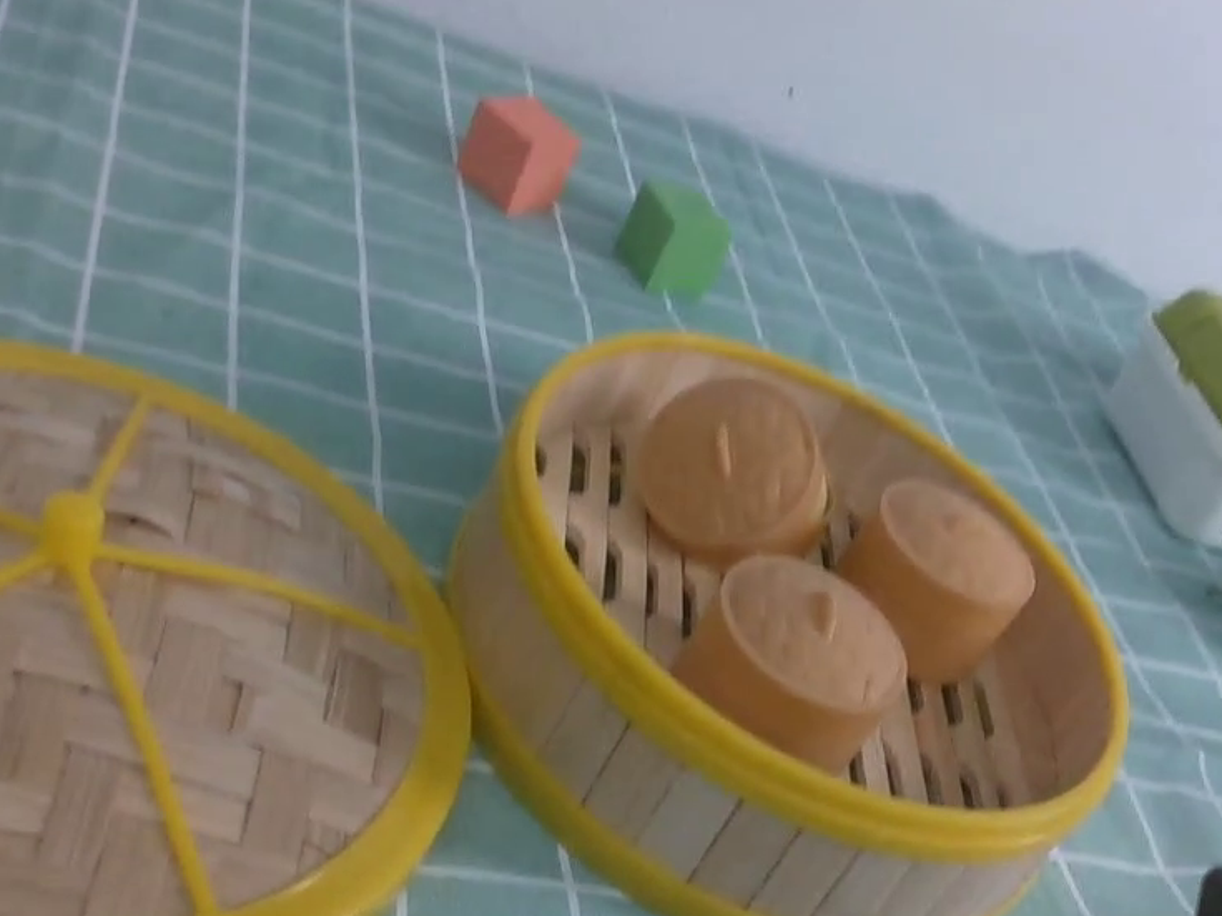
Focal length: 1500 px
Let me know whether the basket near [845, 871] exceeds 98 millimetres in width. (yes/no)
Yes.
How far is the basket near [845, 871] from me, looking through this camera?
Estimated at 412 millimetres.
